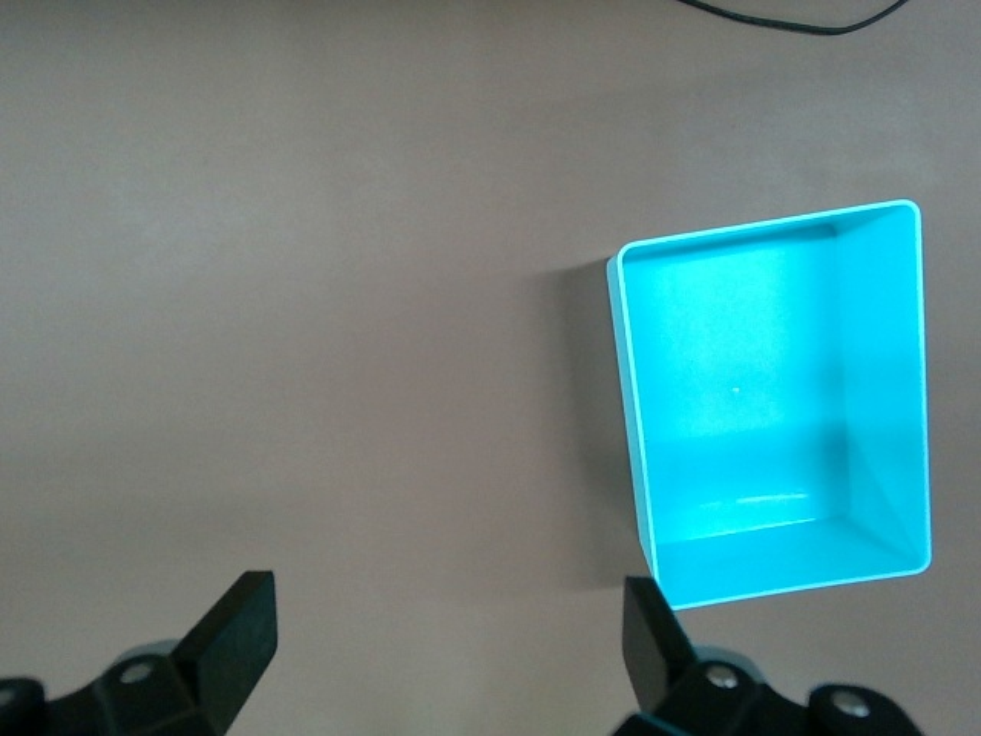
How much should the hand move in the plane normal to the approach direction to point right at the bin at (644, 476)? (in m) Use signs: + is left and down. [-0.144, 0.071]
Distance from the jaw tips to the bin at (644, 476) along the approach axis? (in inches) 13.4
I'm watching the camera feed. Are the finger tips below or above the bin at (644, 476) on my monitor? below
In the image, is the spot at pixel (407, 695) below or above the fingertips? below
